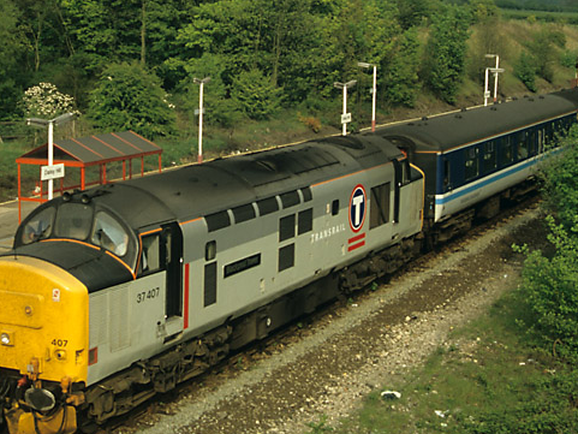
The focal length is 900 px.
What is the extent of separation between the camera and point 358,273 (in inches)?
853

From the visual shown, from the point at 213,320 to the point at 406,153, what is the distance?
10706mm

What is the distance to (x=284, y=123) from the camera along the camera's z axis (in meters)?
54.5

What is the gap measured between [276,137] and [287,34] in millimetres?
9191

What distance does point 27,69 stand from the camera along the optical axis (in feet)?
199

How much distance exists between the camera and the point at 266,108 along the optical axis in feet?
177

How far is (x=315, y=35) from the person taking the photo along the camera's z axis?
58.7 m

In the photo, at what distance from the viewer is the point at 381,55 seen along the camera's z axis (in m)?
60.7

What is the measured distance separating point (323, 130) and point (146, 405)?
42.0 m

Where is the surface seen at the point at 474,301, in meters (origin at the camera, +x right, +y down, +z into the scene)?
(4.40, 2.01, 21.83)

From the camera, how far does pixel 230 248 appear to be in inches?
618

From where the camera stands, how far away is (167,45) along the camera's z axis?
61.1m

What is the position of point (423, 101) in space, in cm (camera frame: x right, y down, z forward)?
(1019, -877, 6956)

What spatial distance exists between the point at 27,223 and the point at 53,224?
21.6 inches

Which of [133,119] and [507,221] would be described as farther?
[133,119]

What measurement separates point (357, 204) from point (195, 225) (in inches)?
262

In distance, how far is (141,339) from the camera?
44.5ft

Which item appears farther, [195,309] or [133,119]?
[133,119]

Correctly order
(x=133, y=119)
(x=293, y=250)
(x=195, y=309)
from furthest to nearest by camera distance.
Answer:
(x=133, y=119)
(x=293, y=250)
(x=195, y=309)

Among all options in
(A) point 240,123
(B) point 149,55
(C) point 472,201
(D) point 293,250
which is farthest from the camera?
(B) point 149,55

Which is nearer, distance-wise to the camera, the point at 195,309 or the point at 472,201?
the point at 195,309

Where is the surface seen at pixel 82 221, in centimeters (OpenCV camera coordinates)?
(-316, 7, 1354)

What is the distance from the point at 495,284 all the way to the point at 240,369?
8.89 m
